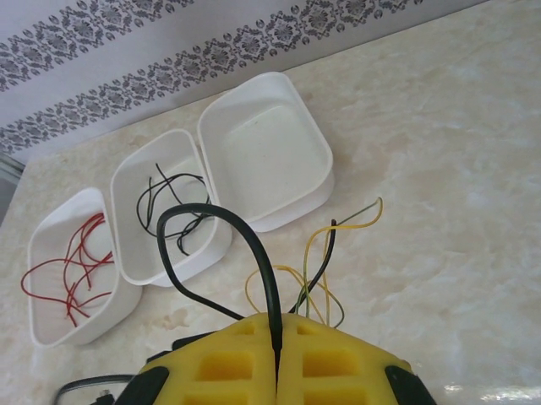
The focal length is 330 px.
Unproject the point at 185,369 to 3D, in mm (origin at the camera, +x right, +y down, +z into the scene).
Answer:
(-16, 31, 63)

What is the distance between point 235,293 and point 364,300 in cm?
16.9

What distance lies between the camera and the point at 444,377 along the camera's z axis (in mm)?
319

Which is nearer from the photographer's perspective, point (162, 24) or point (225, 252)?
point (225, 252)

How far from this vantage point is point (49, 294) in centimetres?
53.1

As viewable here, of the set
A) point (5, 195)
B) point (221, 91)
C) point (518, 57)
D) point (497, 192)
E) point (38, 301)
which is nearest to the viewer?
point (497, 192)

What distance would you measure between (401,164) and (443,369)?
0.243 metres

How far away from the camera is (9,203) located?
0.818 metres

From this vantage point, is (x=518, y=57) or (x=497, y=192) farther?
(x=518, y=57)

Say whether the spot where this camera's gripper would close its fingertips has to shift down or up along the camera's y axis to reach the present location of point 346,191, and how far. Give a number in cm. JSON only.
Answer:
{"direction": "up", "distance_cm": 5.4}

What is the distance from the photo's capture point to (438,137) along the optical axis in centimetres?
43.2

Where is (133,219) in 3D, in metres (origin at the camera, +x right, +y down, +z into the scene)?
(-0.223, 0.022, 0.540)

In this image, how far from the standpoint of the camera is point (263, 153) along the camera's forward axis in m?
0.533

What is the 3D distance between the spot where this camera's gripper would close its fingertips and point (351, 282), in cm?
31.9

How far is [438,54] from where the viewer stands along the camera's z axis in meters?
0.492

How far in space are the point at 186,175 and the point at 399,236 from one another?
0.361 m

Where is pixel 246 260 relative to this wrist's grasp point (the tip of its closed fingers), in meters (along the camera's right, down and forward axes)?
(-0.034, 0.040, 0.367)

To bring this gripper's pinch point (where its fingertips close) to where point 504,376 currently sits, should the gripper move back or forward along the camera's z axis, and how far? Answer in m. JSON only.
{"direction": "forward", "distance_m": 0.209}

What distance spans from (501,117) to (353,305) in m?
0.299

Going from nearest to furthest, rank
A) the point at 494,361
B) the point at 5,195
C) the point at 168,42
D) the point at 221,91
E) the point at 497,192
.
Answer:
the point at 494,361
the point at 497,192
the point at 168,42
the point at 221,91
the point at 5,195

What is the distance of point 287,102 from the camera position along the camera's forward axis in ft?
1.795

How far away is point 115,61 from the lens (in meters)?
0.588

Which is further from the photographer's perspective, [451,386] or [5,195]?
[5,195]

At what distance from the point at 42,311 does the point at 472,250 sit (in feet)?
1.941

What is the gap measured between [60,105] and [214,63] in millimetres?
343

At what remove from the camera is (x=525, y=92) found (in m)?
0.415

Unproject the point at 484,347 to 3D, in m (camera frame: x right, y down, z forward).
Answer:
(0.206, 0.136, 0.317)
